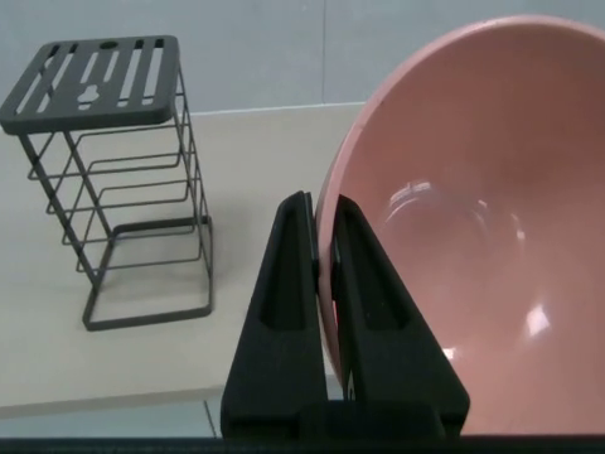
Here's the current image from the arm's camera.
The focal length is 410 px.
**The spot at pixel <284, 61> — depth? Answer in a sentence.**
In camera coordinates, the spot at pixel <284, 61> has a depth of 77.9 centimeters.

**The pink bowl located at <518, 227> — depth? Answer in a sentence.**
In camera coordinates, the pink bowl located at <518, 227> has a depth of 16.5 centimeters.

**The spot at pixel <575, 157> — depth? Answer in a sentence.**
In camera coordinates, the spot at pixel <575, 157> has a depth of 15.1 centimeters.

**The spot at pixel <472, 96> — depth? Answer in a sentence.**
In camera coordinates, the spot at pixel <472, 96> has a depth of 13.9 centimeters.

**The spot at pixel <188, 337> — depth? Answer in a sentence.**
In camera coordinates, the spot at pixel <188, 337> has a depth of 37.2 centimeters.

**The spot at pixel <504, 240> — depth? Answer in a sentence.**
In camera coordinates, the spot at pixel <504, 240> has a depth of 16.6 centimeters.

